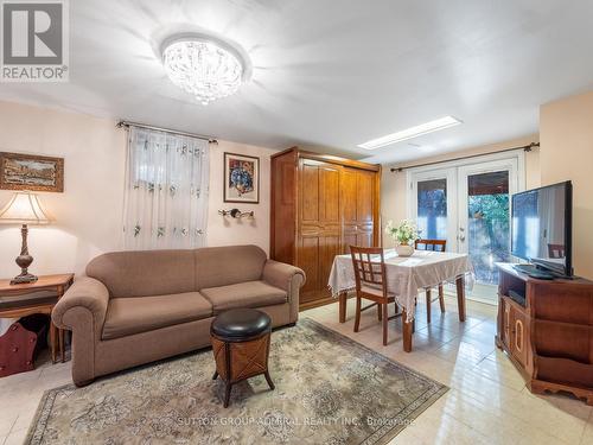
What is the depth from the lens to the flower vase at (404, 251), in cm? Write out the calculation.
Opposite edges: (395, 249), (414, 250)
True span across the line of sight ~ 23.3 cm
Span in the image = sqrt((414 - 395)**2 + (250 - 249)**2) = 19 px
Focal length ~ 250 px
Distance from the camera = focal length * true span / span in the image = 250 * 23.3 / 19 = 306.6 cm
